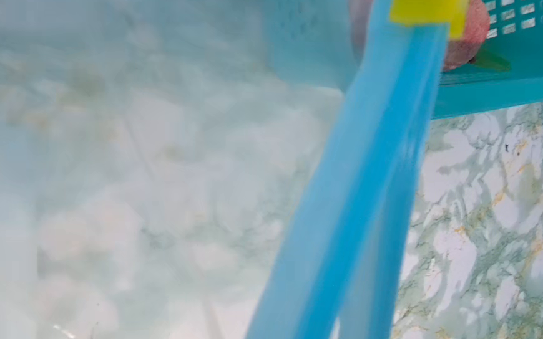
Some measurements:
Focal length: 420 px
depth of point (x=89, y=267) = 23.2 cm
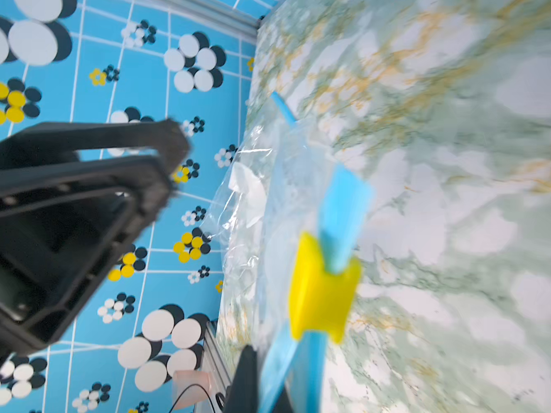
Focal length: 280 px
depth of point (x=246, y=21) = 64.1 cm
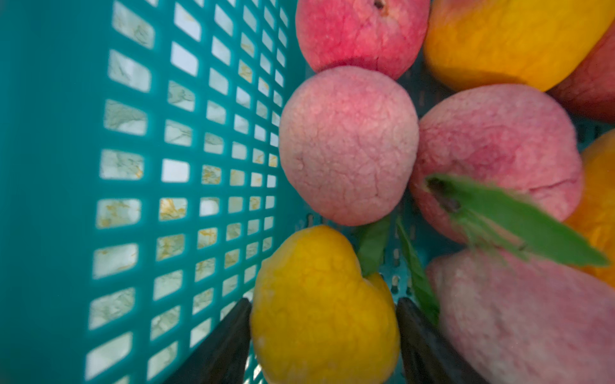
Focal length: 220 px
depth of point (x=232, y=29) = 8.2 cm
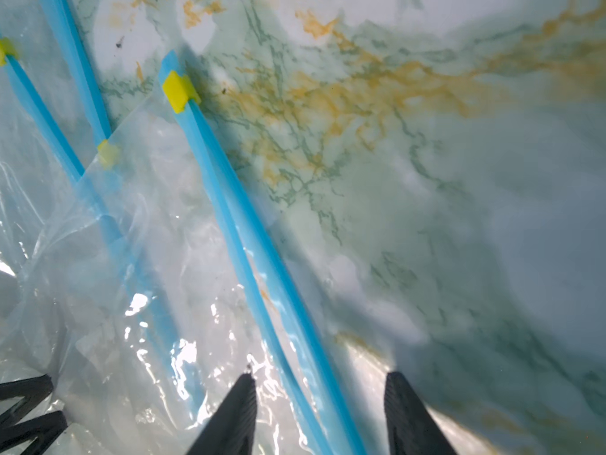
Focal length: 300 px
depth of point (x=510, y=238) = 8.1 cm
